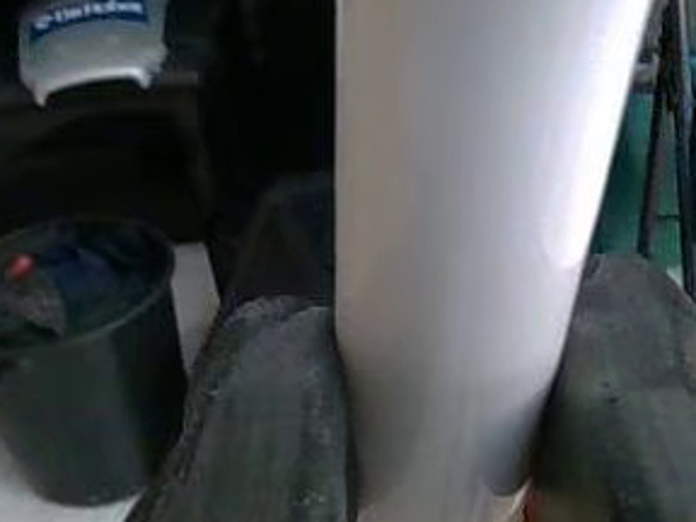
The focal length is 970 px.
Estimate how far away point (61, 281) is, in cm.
104.6
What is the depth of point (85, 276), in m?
1.065
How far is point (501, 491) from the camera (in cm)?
9.1
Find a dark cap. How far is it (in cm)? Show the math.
Pixel: (97, 39)
Opposite edges: (17, 52), (165, 27)
Size in the image = sqrt((165 - 17)**2 + (52 - 27)**2) = 150 px
Real size ~ 16.7 cm
Distance from the camera = focal length * real size / size in the image = 970 * 16.7 / 150 = 108.0 cm
